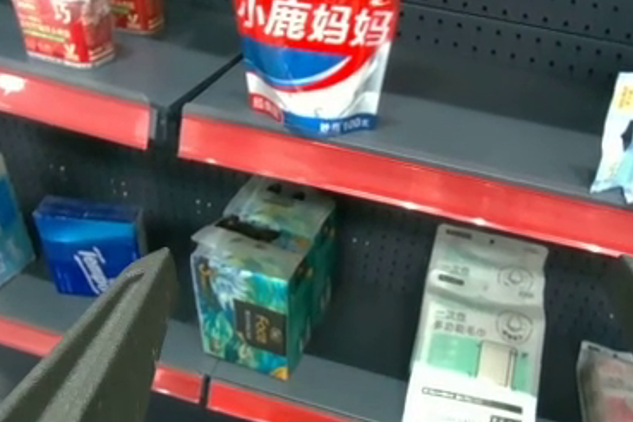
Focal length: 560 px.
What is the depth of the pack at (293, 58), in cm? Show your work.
Physical size: about 13.1 cm
Edges: (244, 58), (386, 58)
Size in the image = 386 - 244 = 142 px
Depth = focal length * physical size / size in the image = 560 * 13.1 / 142 = 51.7 cm
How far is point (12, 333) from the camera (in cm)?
82.0
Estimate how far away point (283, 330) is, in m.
0.73
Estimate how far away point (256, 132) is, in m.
0.53
